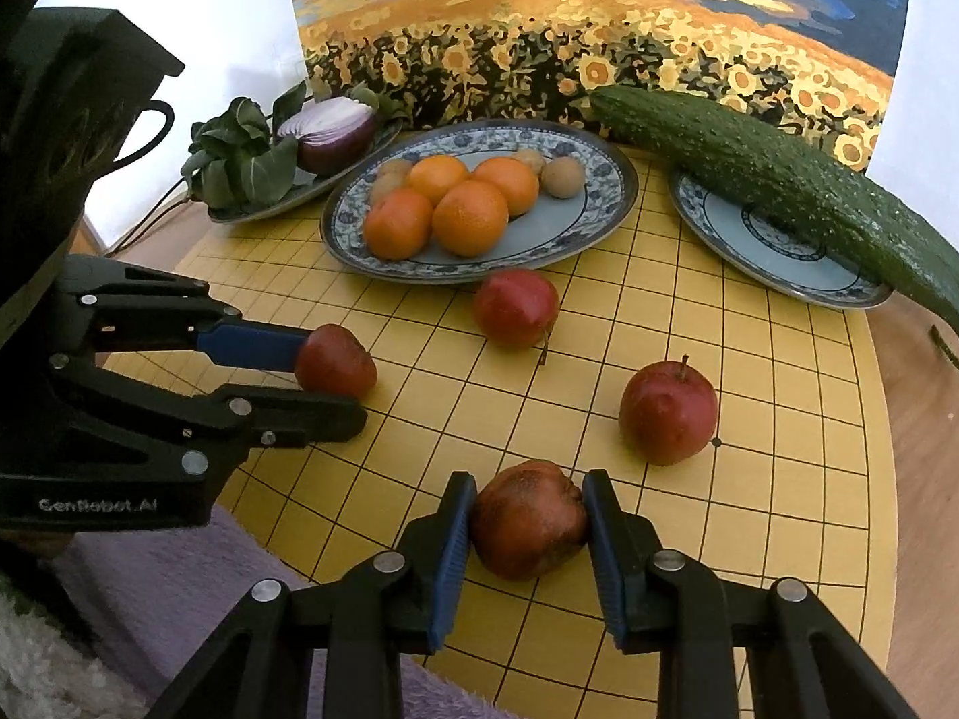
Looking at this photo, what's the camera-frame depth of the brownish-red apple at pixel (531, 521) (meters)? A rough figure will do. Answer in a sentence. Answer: In camera coordinates, the brownish-red apple at pixel (531, 521) has a depth of 0.09 meters.
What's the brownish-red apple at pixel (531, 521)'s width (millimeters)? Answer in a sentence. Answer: The span of the brownish-red apple at pixel (531, 521) from edge to edge is 31 millimeters.
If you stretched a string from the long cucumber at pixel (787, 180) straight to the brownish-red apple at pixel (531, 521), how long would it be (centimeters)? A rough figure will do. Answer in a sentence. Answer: The vector from the long cucumber at pixel (787, 180) to the brownish-red apple at pixel (531, 521) has a length of 19 centimeters.
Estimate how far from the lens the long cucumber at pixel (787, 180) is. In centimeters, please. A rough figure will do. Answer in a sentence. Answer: From the viewpoint of this photo, the long cucumber at pixel (787, 180) is 16 centimeters away.
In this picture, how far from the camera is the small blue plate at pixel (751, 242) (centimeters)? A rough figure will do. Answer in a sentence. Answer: The small blue plate at pixel (751, 242) lies at roughly 19 centimeters from the camera.
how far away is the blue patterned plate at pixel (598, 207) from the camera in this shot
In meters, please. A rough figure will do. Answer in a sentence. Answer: Looking through the camera, the blue patterned plate at pixel (598, 207) is about 0.20 meters away.
